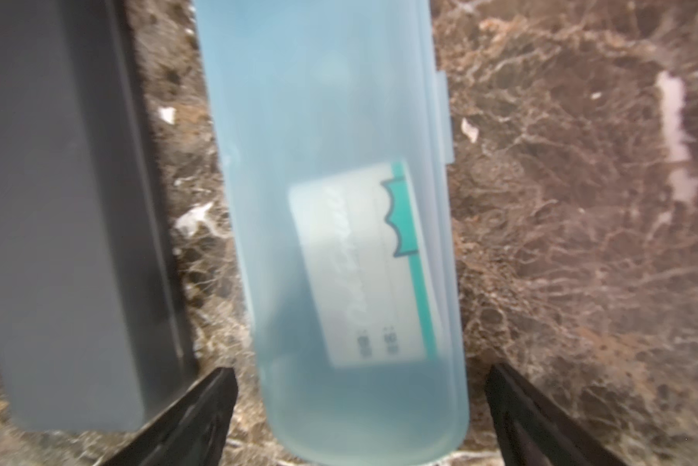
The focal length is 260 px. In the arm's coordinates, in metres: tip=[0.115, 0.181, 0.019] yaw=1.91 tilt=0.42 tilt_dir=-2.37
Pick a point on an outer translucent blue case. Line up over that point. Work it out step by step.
Outer translucent blue case: pixel (327, 86)
Spot straight below the gripper: (361, 368)
Gap right in the picture ~ -0.014 m
Gap up in the picture ~ 0.101 m
Picture right, in the arm's axes = (cos(yaw), sin(yaw)) = (cos(1.91), sin(1.91)) = (-0.333, 0.943)
Picture up, in the arm's axes = (-sin(yaw), cos(yaw)) = (-0.943, -0.333)
Move = gap right * picture right + gap up * picture up = -0.014 * (-0.333, 0.943) + 0.101 * (-0.943, -0.333) = (-0.091, -0.047) m
Target = tip + move = (0.115, 0.181) + (-0.091, -0.047) = (0.024, 0.134) m
Distance to move = sqrt((-0.091)**2 + (-0.047)**2) = 0.102 m
Lined up already (within 0.02 m)? 0.102 >= 0.02, so no
